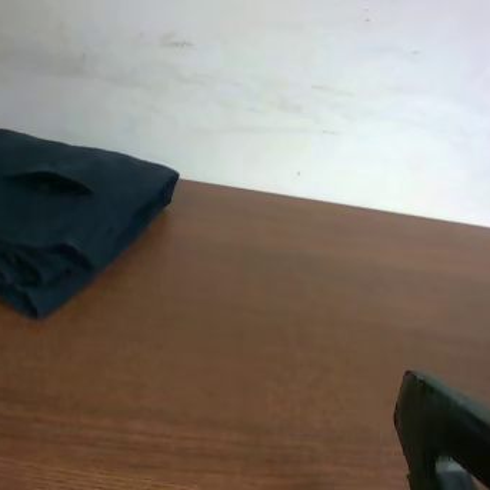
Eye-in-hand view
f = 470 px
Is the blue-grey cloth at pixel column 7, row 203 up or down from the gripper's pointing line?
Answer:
down
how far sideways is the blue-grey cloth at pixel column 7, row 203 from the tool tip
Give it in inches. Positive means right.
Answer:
-6.1
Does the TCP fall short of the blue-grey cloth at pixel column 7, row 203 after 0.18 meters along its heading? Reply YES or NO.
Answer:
YES
